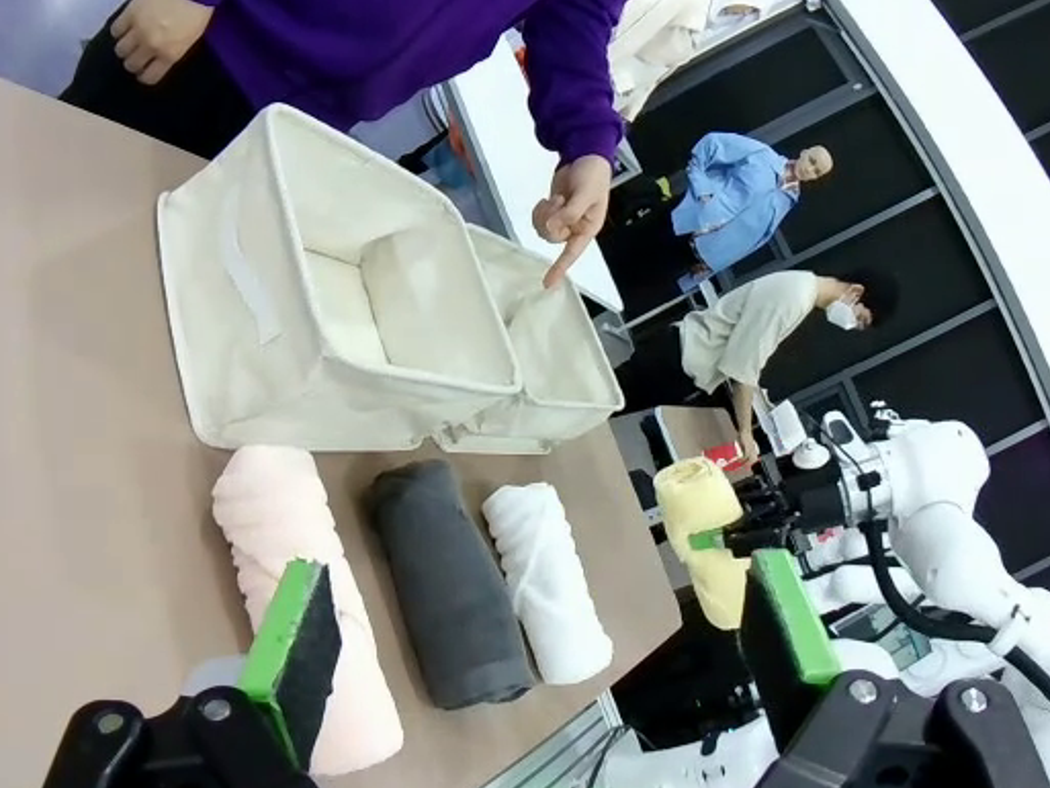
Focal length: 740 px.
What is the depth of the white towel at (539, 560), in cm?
75.1
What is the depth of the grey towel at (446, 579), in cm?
59.5
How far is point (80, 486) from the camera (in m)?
0.380
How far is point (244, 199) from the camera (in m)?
0.493
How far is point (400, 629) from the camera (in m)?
0.580
